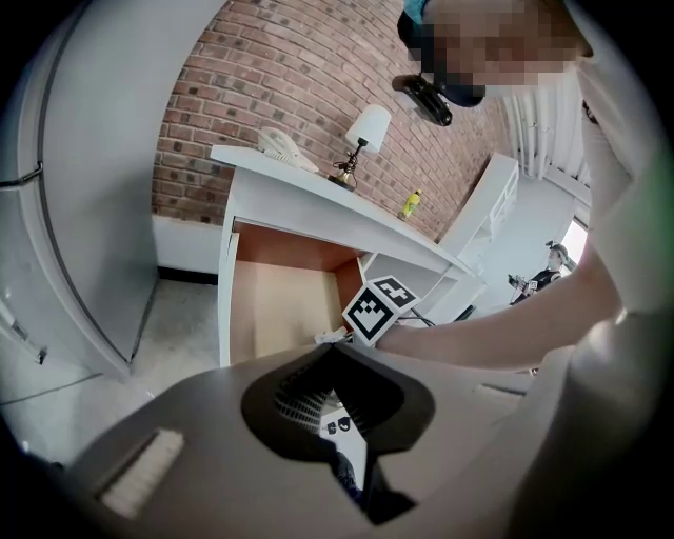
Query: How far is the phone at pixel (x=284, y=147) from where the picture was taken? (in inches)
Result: 15.4
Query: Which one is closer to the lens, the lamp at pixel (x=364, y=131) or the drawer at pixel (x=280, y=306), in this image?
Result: drawer
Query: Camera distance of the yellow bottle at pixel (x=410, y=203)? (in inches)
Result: 33.0
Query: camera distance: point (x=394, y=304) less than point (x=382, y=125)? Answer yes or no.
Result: Yes.
